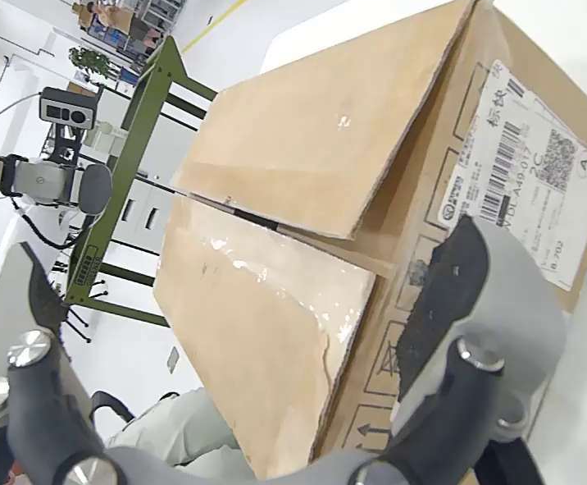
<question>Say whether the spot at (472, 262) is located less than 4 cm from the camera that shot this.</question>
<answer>no</answer>
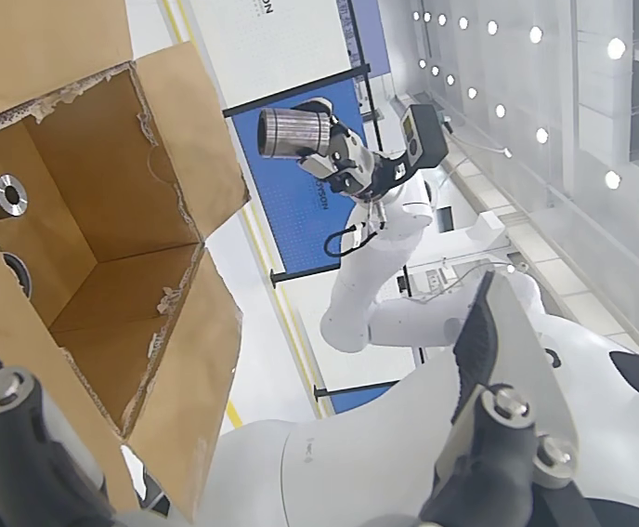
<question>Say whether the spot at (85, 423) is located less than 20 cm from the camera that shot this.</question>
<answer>no</answer>
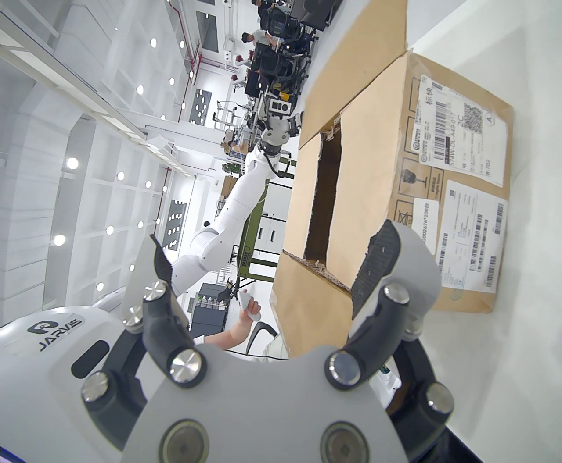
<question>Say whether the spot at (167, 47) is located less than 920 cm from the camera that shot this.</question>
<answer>yes</answer>
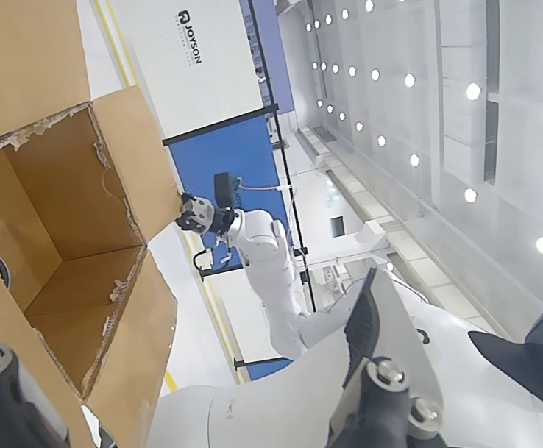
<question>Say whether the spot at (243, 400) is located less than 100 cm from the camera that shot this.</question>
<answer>yes</answer>
